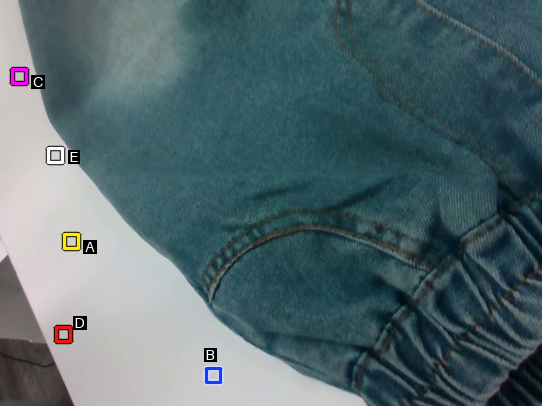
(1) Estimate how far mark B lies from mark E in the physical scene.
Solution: 20.2 cm
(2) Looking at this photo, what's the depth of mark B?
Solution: 27.2 cm
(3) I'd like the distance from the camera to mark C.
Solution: 40.4 cm
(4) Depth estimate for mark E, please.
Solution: 36.9 cm
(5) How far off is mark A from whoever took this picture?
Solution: 34.1 cm
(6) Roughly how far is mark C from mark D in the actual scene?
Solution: 21.1 cm
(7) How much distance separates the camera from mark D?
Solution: 32.1 cm
